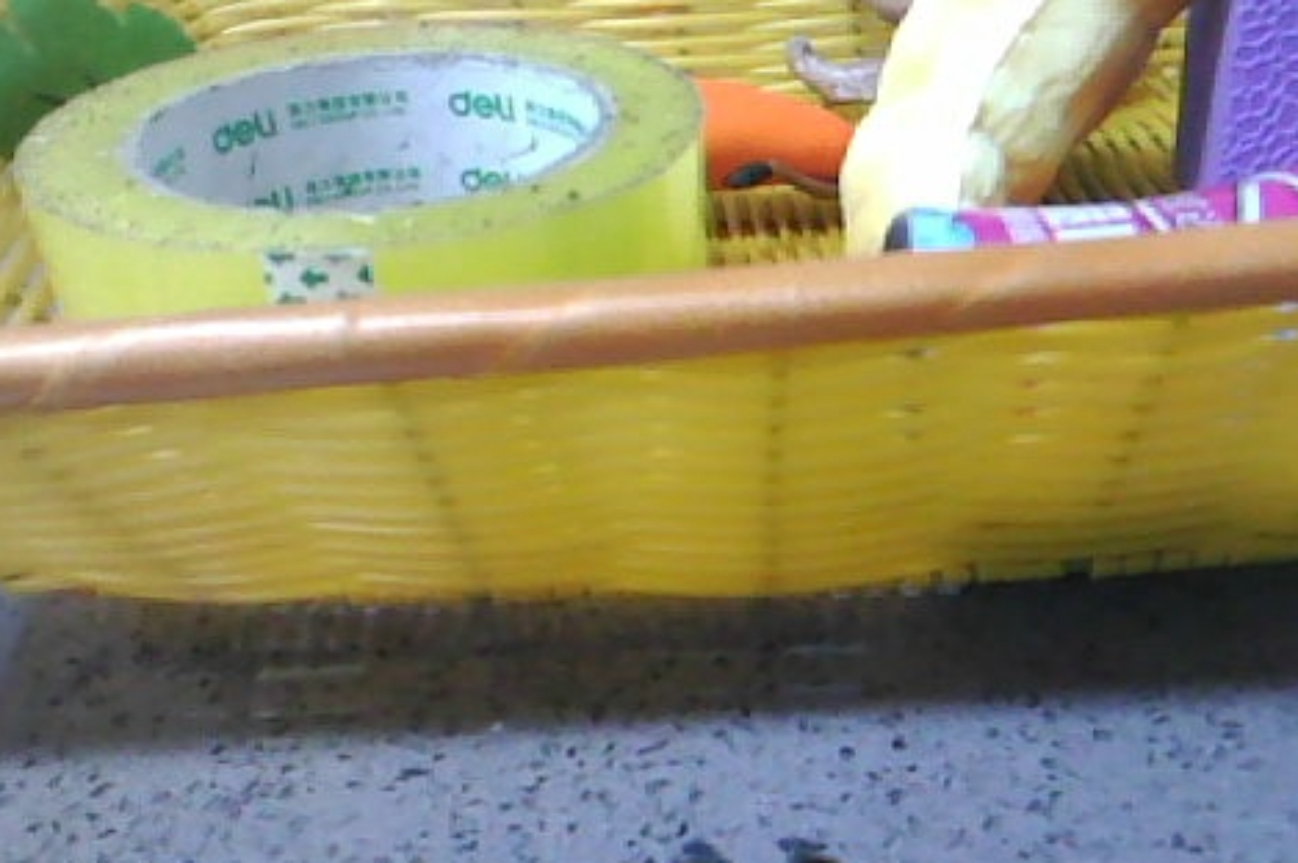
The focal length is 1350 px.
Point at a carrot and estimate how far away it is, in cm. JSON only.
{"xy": [756, 125], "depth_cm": 30.2}
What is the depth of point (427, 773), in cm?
18.7
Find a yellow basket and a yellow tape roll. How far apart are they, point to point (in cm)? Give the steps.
Yellow basket: pixel (779, 421), depth ≈ 15.6 cm
Yellow tape roll: pixel (380, 159), depth ≈ 26.7 cm
Offset across the image ≈ 9.9 cm
Depth offset = 26.7 − 15.6 = 11.1 cm
Distance = √(offset across the image² + depth offset²) = √(9.9² + 11.1²) = 14.9 cm
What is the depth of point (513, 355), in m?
0.14
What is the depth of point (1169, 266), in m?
0.14
